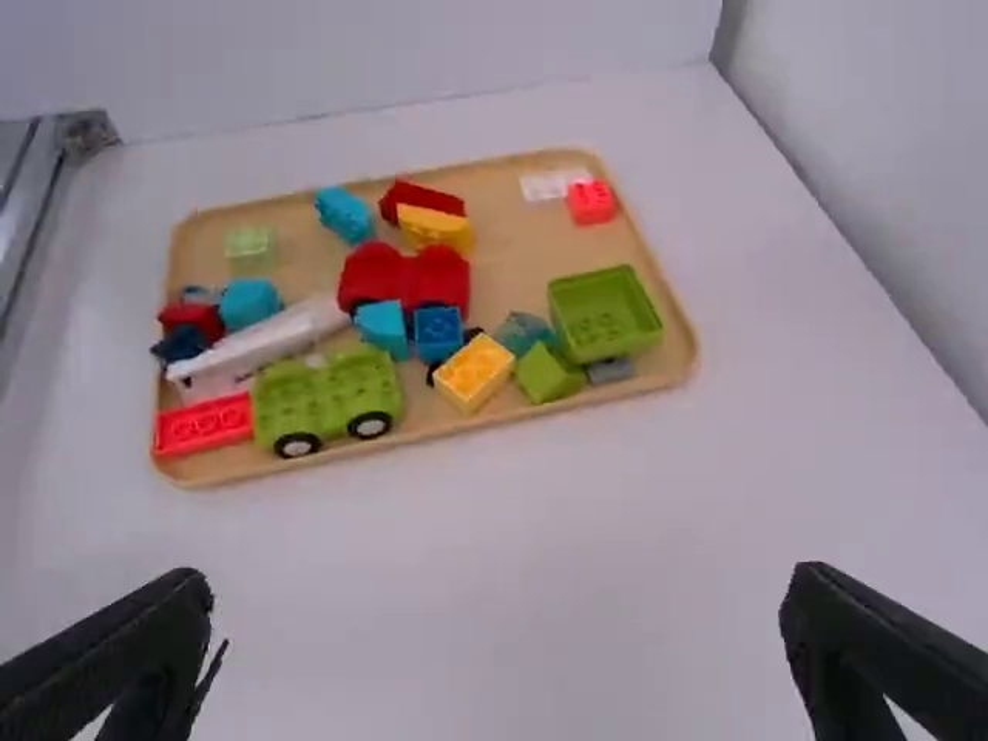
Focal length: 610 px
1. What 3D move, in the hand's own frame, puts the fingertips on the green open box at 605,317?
0.075 meters to the right / 0.076 meters down / 0.334 meters forward
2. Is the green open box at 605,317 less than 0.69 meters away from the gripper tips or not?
yes
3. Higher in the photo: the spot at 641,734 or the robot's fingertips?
the robot's fingertips
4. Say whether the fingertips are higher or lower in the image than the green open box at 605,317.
lower
